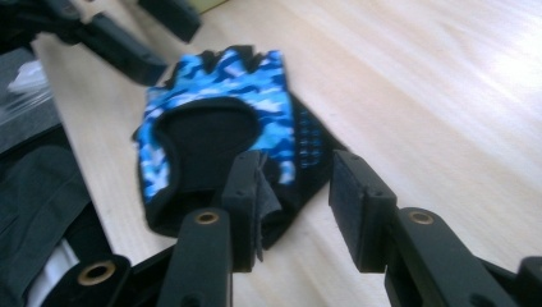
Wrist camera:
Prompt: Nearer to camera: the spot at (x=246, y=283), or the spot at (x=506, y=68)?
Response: the spot at (x=246, y=283)

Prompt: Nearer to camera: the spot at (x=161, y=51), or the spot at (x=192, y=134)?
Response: the spot at (x=192, y=134)

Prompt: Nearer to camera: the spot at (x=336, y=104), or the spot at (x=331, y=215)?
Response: the spot at (x=331, y=215)

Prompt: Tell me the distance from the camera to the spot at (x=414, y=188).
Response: 14.4 centimeters

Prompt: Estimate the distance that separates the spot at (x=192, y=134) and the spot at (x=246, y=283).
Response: 7.6 centimeters

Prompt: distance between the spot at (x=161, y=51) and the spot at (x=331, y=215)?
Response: 17.7 centimeters

